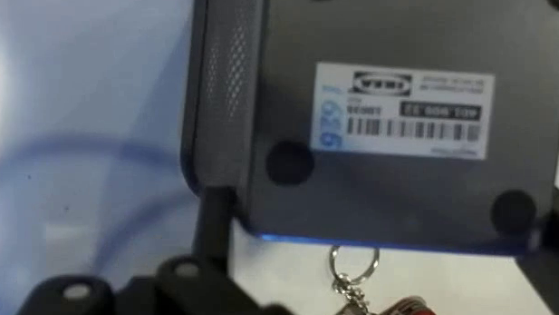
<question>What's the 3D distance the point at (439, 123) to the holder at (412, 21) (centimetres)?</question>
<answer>2.2cm</answer>
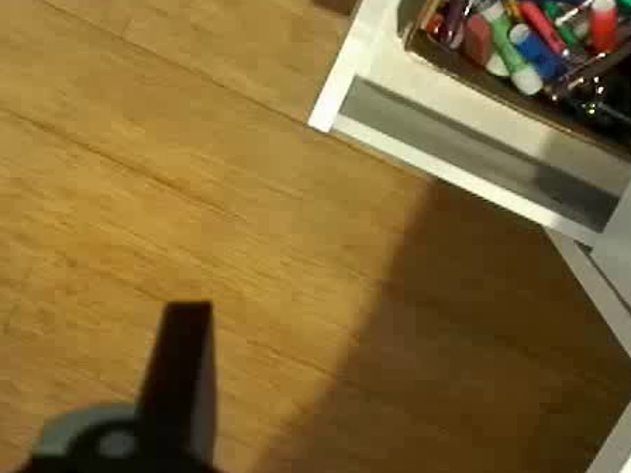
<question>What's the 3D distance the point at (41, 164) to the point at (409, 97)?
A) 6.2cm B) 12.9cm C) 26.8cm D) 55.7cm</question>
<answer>D) 55.7cm</answer>
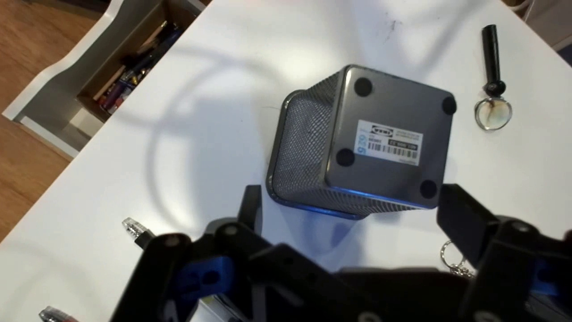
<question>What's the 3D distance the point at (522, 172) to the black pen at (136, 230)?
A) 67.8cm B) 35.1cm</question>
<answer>B) 35.1cm</answer>
